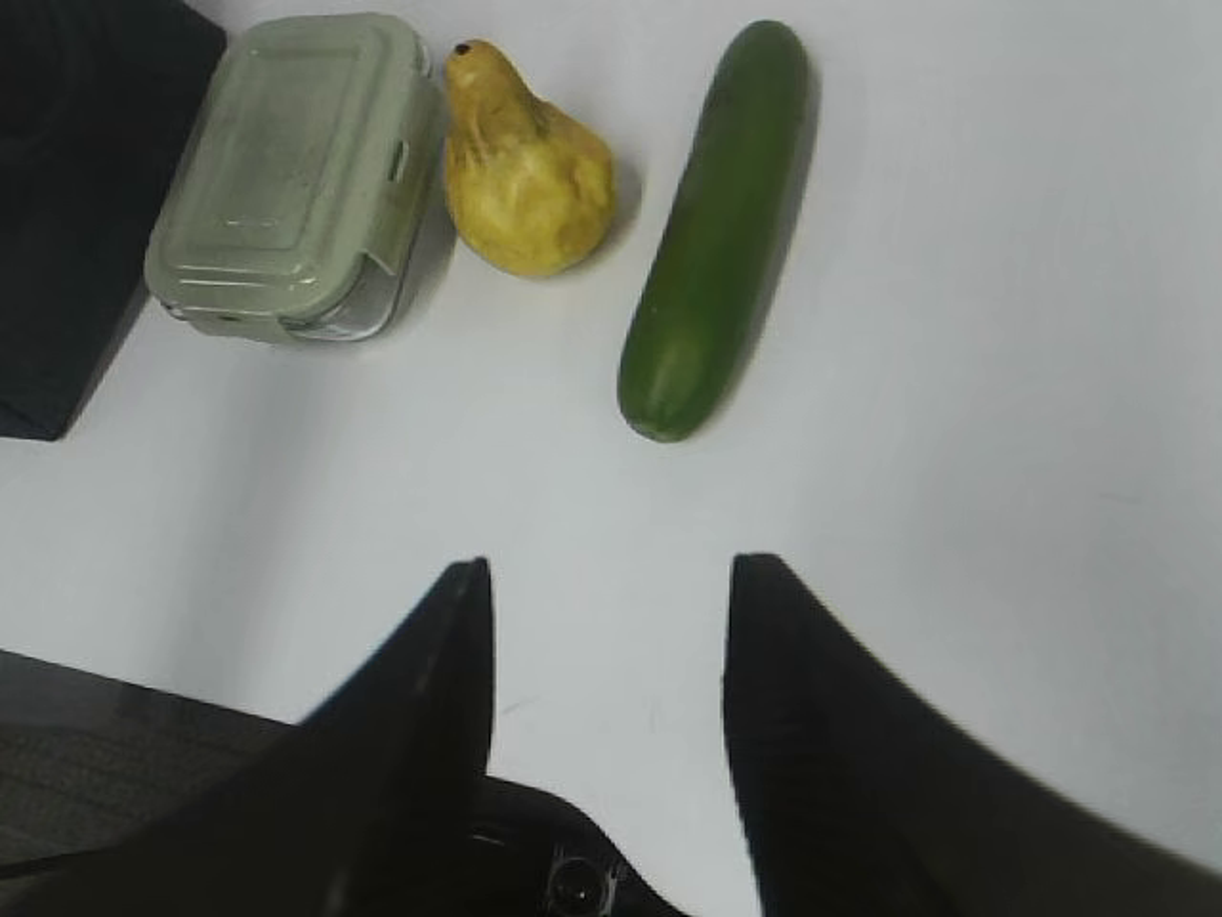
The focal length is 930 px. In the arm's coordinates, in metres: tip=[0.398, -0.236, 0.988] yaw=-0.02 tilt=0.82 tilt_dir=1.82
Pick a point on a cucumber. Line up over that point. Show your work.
Cucumber: at (715, 232)
Spot straight below the gripper: (765, 709)
Gap right in the image ~ -0.004 m
Gap up in the image ~ 0.163 m
Image right, in the arm's axes = (cos(yaw), sin(yaw)) = (cos(-0.02), sin(-0.02)) = (1.000, -0.020)
Image up, in the arm's axes = (-sin(yaw), cos(yaw)) = (0.020, 1.000)
Move = gap right * image right + gap up * image up = -0.004 * (1.000, -0.020) + 0.163 * (0.020, 1.000) = (-0.001, 0.163) m
Target = tip + move = (0.398, -0.236) + (-0.001, 0.163) = (0.397, -0.073) m
Distance to move = sqrt((-0.001)**2 + 0.163**2) = 0.163 m
Already lined up (within 0.02 m)? 0.163 >= 0.02, so no
